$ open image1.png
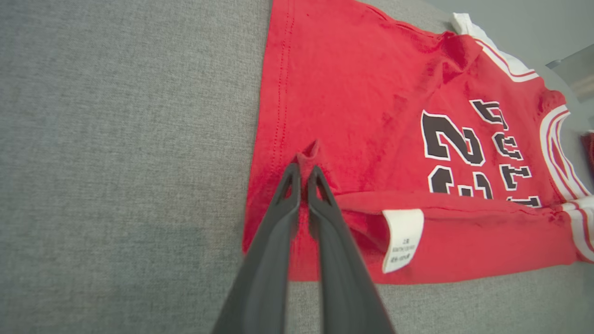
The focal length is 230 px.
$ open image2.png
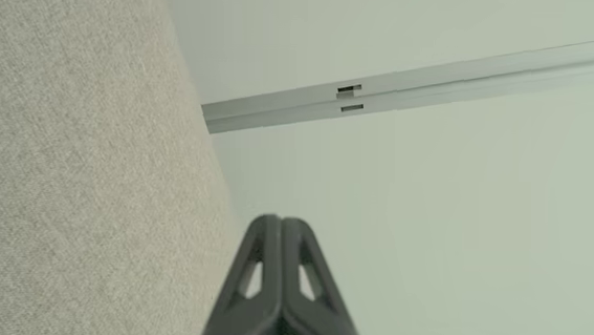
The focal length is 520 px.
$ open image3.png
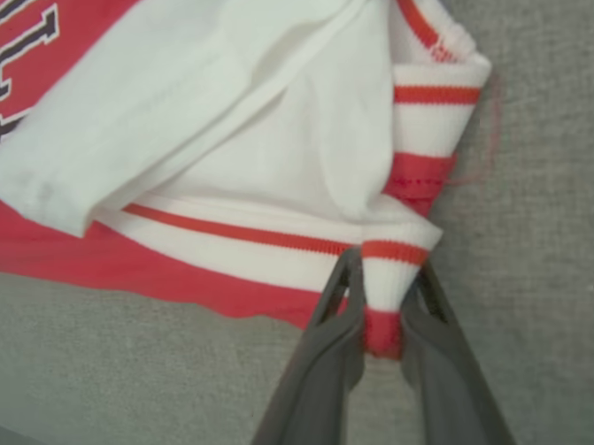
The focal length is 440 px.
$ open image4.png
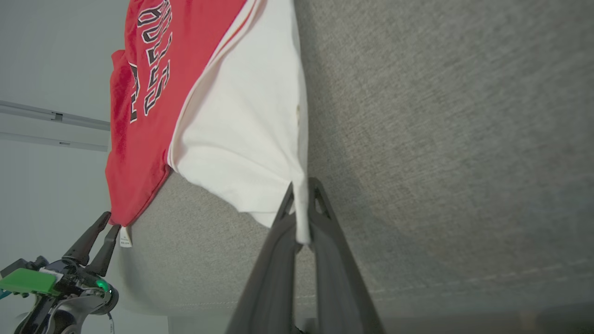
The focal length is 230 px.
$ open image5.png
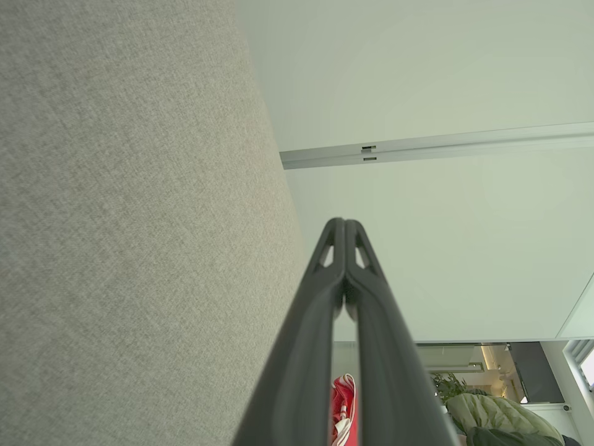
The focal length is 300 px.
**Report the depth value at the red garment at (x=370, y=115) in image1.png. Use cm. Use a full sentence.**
The red garment at (x=370, y=115) in image1.png lies at roughly 17.2 cm from the camera.

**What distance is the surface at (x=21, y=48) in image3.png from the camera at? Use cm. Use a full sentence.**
The surface at (x=21, y=48) in image3.png is at a depth of 18.5 cm.

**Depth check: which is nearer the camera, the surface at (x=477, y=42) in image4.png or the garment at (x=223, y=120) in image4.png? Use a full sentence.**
In the comparison between the surface at (x=477, y=42) in image4.png and the garment at (x=223, y=120) in image4.png, the closer to the camera is the surface at (x=477, y=42) in image4.png.

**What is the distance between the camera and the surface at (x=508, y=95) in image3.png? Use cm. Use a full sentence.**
The depth of the surface at (x=508, y=95) in image3.png is 7.8 cm.

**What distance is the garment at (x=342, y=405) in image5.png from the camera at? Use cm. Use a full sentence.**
The depth at the garment at (x=342, y=405) in image5.png is 52.1 cm.

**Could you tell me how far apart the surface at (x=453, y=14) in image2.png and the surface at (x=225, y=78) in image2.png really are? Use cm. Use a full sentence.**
In the real scene, the surface at (x=453, y=14) in image2.png and the surface at (x=225, y=78) in image2.png are separated by 32.8 cm, point to point.

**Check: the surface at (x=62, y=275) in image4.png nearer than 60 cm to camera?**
Yes

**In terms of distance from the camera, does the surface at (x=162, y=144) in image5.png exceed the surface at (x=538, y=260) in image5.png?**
No

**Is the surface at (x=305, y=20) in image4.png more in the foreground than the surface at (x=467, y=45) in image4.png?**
No

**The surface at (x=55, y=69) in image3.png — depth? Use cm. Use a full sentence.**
The picture puts the surface at (x=55, y=69) in image3.png at a depth of 17.2 cm.

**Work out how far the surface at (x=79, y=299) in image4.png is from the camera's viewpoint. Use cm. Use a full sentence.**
The distance between the lens and the surface at (x=79, y=299) in image4.png is 27.7 cm.

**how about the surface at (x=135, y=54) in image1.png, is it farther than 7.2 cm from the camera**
Yes

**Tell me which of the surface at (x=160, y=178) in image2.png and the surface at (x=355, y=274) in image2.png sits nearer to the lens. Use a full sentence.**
Of the surface at (x=160, y=178) in image2.png and the surface at (x=355, y=274) in image2.png, the lower depth value goes to the surface at (x=160, y=178) in image2.png.

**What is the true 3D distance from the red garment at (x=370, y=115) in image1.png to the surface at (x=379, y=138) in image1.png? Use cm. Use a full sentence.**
A string stretched from the red garment at (x=370, y=115) in image1.png to the surface at (x=379, y=138) in image1.png would measure 1.9 cm.

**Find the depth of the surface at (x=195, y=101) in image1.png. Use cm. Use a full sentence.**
The distance from the camera to the surface at (x=195, y=101) in image1.png is 13.2 cm.

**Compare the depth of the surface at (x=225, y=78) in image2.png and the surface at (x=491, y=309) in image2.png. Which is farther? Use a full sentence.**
Between the surface at (x=225, y=78) in image2.png and the surface at (x=491, y=309) in image2.png, the greater distance from the camera belongs to the surface at (x=491, y=309) in image2.png.

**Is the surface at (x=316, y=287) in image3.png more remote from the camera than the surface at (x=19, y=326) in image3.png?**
No

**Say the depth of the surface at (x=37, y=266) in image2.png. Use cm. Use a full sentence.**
Along the camera's viewing axis, the surface at (x=37, y=266) in image2.png is 19.4 cm out.

